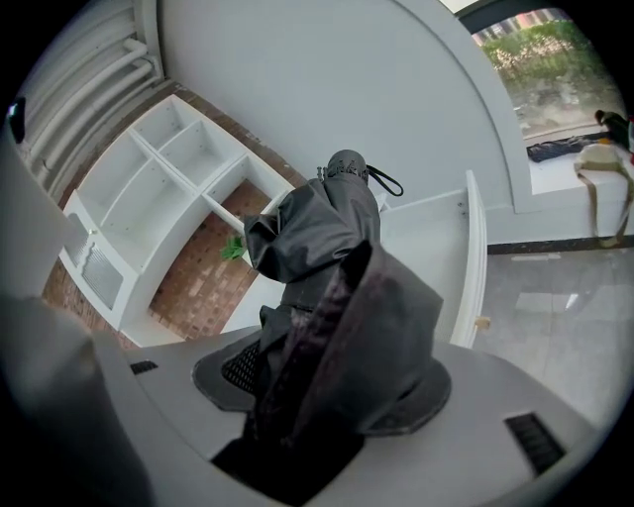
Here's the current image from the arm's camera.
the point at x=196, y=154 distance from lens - 0.65 m
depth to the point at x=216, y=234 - 0.79 m
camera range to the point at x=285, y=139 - 0.80 m
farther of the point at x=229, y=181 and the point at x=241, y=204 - the point at x=241, y=204
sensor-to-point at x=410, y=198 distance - 0.72 m
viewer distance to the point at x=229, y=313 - 0.80 m
